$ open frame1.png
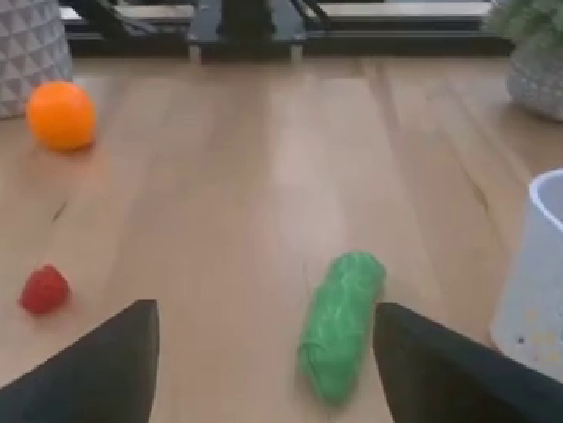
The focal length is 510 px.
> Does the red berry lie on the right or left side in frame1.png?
left
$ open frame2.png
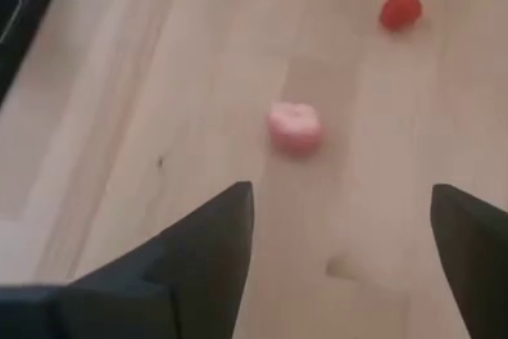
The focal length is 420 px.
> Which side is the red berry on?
right
